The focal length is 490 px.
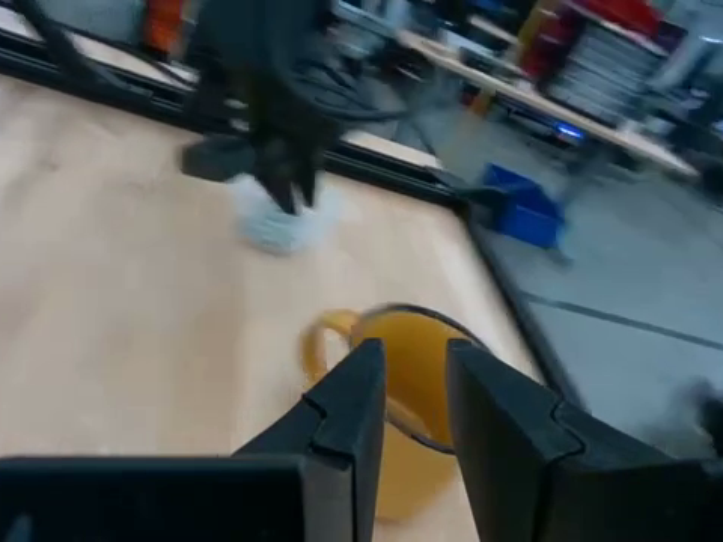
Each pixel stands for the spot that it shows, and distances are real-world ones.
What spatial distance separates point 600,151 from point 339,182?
2.657 metres

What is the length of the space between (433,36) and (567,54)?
64.9cm

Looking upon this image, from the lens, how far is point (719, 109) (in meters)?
4.821

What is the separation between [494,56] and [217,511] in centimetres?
266.3

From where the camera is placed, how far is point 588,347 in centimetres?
230.2

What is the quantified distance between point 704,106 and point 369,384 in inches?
240.51

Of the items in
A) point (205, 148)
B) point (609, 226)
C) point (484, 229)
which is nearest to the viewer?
point (205, 148)

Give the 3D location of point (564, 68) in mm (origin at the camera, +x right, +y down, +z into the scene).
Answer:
(983, -983, 2340)

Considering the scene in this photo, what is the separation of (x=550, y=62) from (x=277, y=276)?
2452 mm

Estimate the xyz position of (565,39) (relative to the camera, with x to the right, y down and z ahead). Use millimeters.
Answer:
(995, -1127, 2350)

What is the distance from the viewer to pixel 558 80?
237.3 cm

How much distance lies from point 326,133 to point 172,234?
0.557 ft

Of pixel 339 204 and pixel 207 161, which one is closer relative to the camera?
pixel 207 161

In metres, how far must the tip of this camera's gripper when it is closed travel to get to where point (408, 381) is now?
0.254

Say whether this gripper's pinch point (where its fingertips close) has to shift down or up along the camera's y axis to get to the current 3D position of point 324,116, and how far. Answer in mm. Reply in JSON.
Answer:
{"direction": "up", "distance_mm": 130}

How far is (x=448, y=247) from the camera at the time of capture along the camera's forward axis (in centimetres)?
61.8

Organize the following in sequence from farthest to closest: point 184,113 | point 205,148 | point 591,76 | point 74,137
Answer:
point 591,76, point 184,113, point 74,137, point 205,148

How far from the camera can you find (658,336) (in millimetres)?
2695

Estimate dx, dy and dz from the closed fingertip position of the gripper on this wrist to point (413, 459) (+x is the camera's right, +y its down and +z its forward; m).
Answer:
(0.016, 0.080, 0.144)

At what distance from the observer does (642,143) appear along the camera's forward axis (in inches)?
102.03

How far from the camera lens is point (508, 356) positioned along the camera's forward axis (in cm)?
49.3

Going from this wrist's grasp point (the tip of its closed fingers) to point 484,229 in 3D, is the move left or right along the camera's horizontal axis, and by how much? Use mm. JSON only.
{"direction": "right", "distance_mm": 157}

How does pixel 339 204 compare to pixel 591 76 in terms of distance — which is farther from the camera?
pixel 591 76

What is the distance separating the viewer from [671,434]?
5.700 ft

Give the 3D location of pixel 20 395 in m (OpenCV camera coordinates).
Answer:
(-0.193, 0.070, 0.274)

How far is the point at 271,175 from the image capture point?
1.310ft
